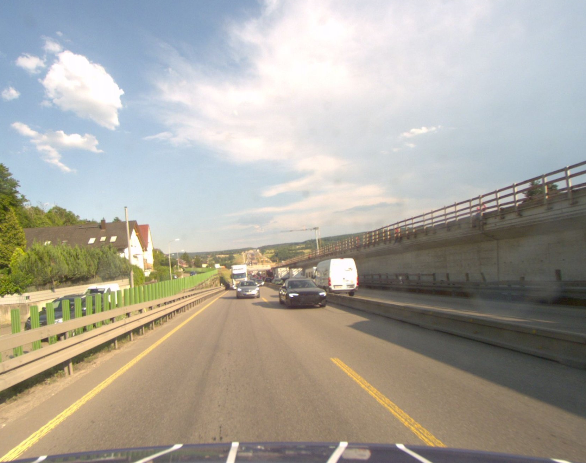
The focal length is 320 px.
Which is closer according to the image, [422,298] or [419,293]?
[422,298]

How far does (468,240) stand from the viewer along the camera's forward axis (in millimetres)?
24584

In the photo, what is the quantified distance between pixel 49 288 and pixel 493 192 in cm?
2832

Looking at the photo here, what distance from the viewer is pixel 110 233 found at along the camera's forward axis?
145 ft

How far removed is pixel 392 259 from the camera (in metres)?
36.3

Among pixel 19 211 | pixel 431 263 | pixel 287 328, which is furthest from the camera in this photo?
pixel 19 211

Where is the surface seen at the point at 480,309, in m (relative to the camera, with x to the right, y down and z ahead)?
(7.37, 3.29, 14.16)

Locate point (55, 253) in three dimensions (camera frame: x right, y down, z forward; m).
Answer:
(-15.55, 1.32, 18.58)

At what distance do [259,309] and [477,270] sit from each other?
1629cm

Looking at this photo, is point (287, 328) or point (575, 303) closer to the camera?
point (287, 328)

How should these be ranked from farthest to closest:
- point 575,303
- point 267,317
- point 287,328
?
point 575,303 → point 267,317 → point 287,328

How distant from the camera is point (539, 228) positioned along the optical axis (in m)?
19.5

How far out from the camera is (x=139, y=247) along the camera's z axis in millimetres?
50714

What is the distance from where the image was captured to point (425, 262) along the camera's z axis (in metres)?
30.3

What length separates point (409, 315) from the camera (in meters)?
10.1

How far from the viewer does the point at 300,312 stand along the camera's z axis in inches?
577

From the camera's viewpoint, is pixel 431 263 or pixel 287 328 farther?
pixel 431 263

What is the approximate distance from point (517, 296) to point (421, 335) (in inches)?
518

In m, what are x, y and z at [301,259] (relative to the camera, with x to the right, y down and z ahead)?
(1.40, 7.36, 80.83)

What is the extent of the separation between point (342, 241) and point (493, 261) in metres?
26.2

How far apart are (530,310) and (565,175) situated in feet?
23.8

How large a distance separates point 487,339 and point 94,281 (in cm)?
2851

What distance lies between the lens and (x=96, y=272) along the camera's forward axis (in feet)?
82.8
